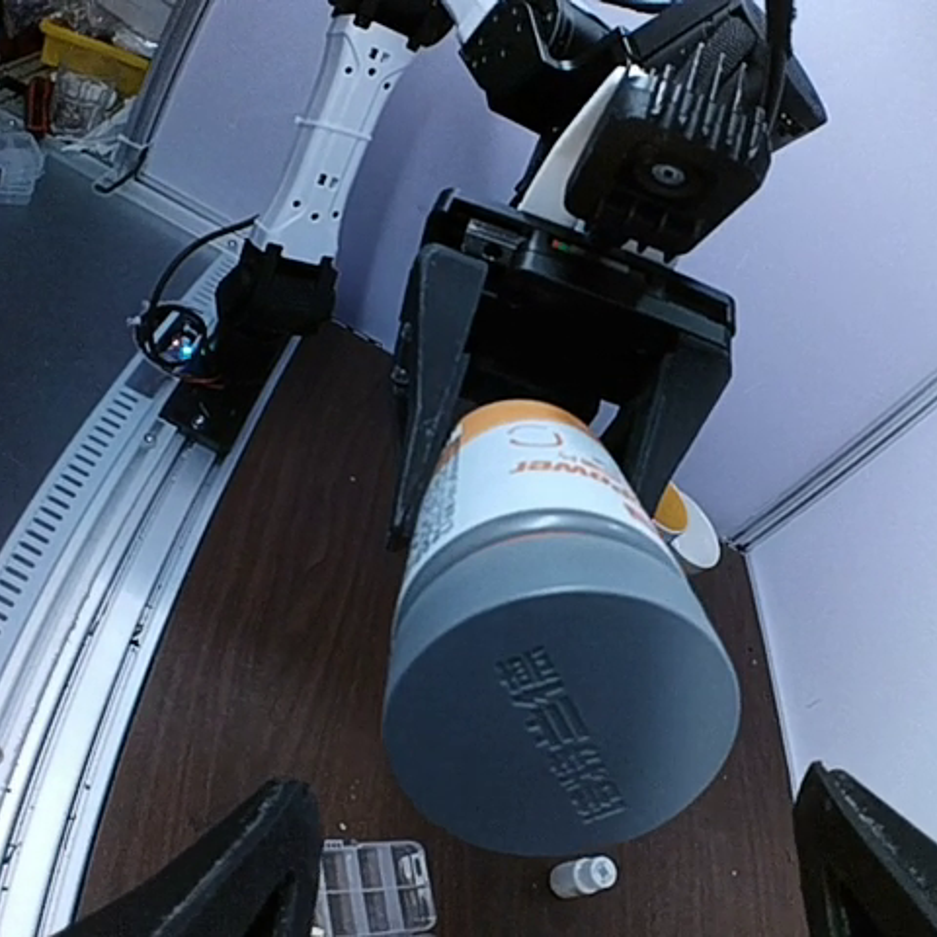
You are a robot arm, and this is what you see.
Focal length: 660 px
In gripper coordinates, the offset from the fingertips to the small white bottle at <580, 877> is 2.2 cm right, 36.9 cm down and 20.7 cm forward.
